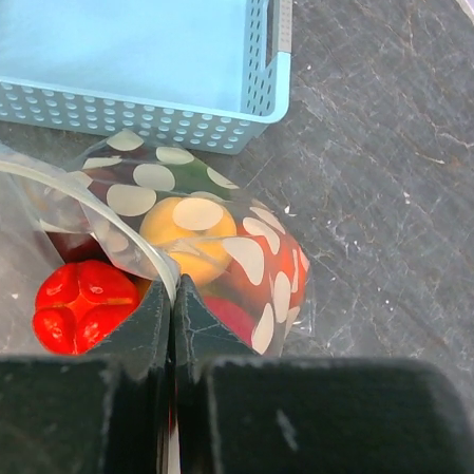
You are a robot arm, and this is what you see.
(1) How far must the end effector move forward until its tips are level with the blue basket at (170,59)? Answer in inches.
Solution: 12 inches
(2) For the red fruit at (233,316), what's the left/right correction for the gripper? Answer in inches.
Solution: right by 1 inch
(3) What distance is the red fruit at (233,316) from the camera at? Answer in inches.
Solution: 8 inches
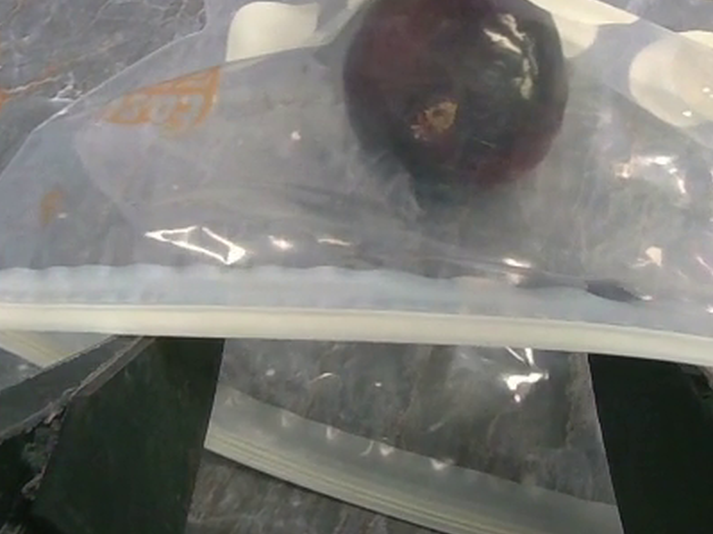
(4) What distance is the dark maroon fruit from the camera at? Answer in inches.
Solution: 6 inches
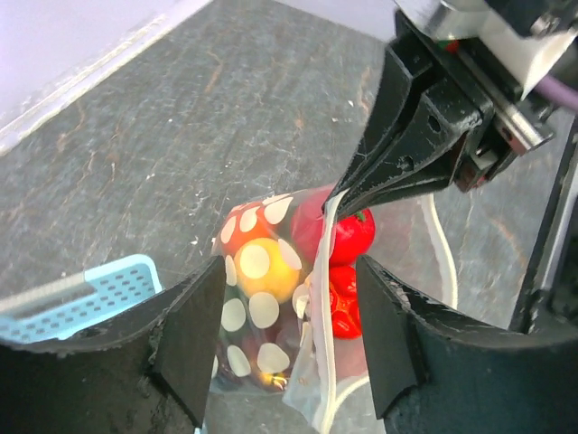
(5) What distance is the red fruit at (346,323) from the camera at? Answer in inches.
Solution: 12 inches
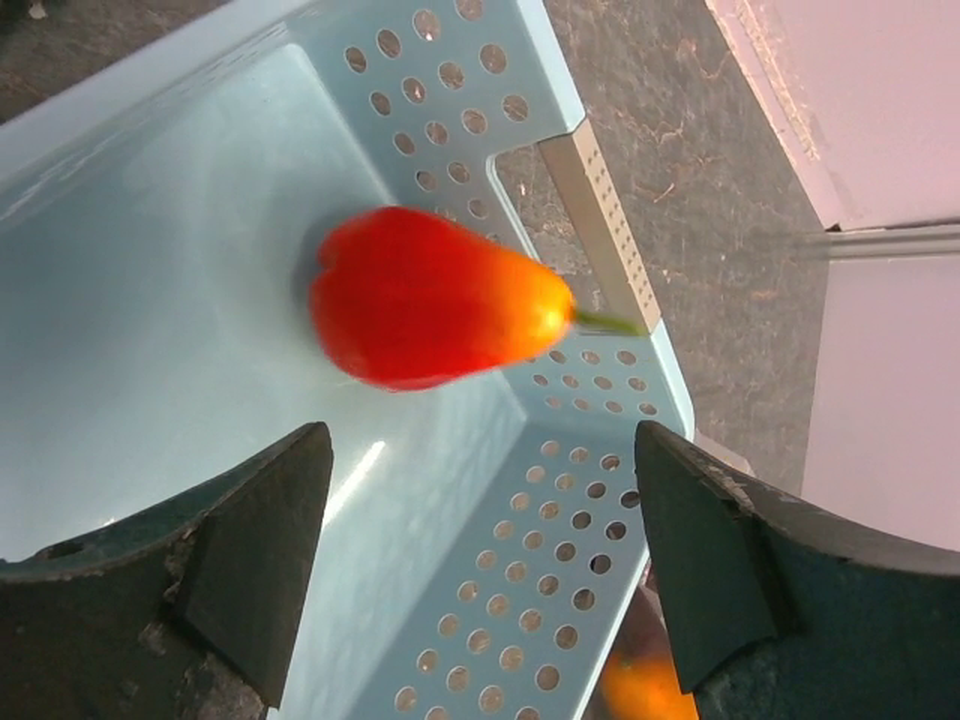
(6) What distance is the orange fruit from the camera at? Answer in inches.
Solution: 13 inches
